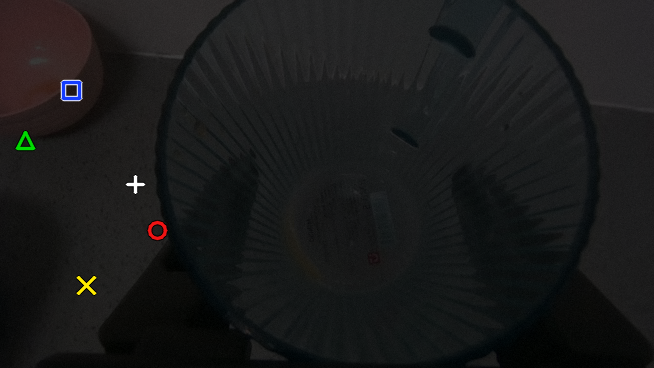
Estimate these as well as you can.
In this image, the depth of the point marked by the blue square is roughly 29 cm.
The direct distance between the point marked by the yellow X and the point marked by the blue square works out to 17 cm.
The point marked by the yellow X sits 29 cm from the camera.
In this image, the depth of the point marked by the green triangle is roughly 34 cm.
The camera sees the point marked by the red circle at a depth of 31 cm.
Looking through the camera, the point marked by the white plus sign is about 33 cm away.
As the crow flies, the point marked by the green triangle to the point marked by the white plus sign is 13 cm.
